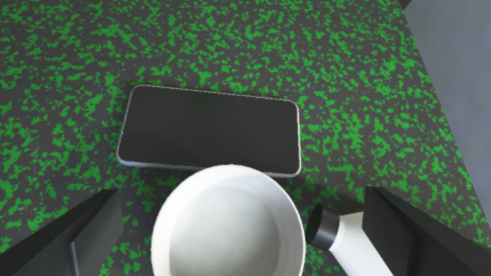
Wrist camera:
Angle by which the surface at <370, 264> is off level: 47°
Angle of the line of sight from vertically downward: 23°
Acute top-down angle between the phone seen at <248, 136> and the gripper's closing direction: 3°
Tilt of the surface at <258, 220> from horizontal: 0°
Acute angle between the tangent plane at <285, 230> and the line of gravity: 11°
